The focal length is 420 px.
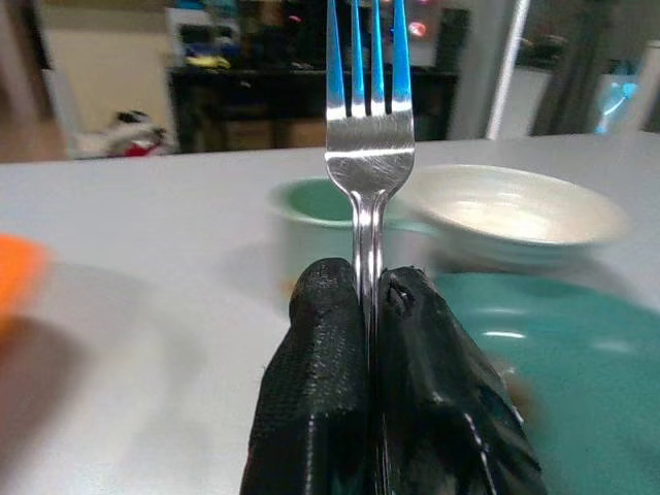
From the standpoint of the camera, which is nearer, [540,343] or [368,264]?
[368,264]

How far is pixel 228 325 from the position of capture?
28.5 cm

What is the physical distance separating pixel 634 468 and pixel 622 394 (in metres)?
0.044

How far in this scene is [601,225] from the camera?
0.317 meters

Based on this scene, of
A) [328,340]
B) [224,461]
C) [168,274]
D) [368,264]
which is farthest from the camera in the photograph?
[168,274]

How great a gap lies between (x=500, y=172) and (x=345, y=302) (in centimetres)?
35.7

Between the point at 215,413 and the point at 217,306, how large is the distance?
0.306 ft

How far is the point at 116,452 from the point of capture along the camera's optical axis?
0.201 metres

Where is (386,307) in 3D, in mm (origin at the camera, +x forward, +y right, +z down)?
(79, 10, 11)

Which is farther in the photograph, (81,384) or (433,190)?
(433,190)

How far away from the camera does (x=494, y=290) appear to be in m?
0.279

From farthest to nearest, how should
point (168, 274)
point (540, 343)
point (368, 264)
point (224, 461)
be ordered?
point (168, 274), point (540, 343), point (224, 461), point (368, 264)

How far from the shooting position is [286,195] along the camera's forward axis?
11.47 inches

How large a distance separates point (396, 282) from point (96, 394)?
8.50 inches

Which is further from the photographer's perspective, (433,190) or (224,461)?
(433,190)

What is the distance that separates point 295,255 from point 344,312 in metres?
0.192

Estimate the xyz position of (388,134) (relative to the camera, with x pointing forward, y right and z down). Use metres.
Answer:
(0.118, 0.015, -0.032)

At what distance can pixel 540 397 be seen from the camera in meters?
0.230

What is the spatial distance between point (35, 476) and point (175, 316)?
0.119m

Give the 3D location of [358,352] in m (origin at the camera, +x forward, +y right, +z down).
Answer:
(0.066, 0.004, 0.016)

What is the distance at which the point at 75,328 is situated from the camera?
0.275 meters

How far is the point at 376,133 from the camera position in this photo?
119 millimetres

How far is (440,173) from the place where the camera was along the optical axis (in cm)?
38.6
